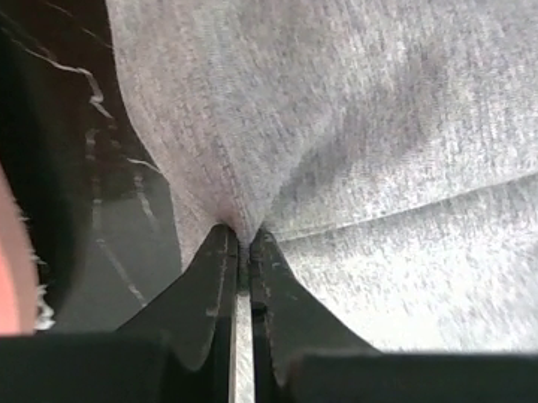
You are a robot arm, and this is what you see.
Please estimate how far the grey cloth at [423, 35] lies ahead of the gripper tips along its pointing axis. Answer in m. 0.05
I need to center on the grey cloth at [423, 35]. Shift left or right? right
